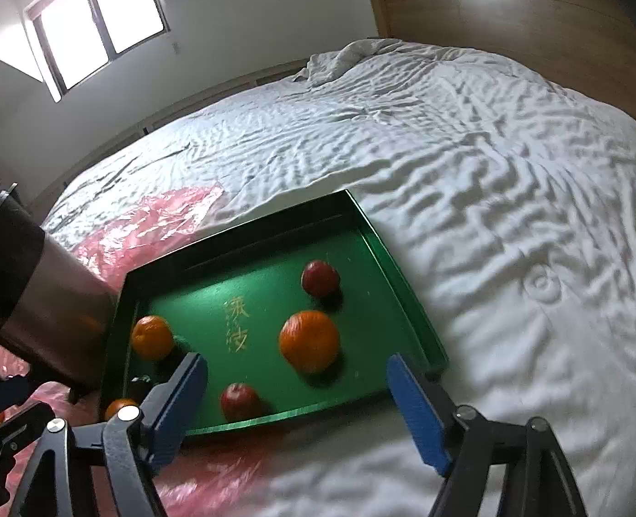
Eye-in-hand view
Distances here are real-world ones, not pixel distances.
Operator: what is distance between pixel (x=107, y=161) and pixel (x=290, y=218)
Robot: 128.7 cm
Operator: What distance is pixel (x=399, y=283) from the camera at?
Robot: 22.7 cm
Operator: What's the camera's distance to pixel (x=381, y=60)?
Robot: 77.8 cm
